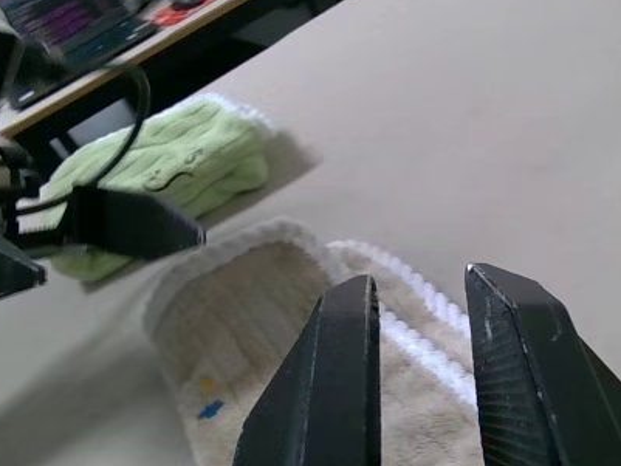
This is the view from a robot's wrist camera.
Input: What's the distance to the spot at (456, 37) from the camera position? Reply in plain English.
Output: 47.9 centimetres or so.
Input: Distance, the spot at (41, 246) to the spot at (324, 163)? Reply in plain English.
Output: Around 19.8 centimetres.
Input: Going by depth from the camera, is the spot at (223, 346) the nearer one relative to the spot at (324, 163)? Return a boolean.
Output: True
